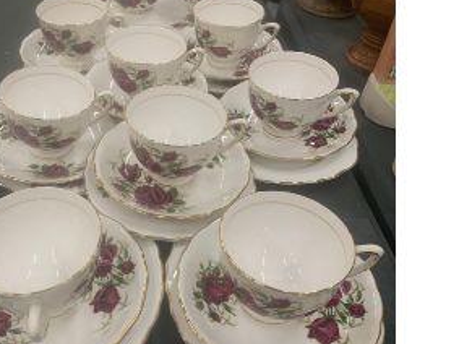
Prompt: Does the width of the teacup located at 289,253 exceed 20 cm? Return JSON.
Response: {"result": false}

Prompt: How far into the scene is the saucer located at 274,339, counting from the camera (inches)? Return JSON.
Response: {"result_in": 17.8}

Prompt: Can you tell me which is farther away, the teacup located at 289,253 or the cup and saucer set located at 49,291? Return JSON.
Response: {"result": "teacup"}

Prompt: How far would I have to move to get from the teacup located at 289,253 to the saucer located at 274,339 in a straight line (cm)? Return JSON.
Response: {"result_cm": 7.8}

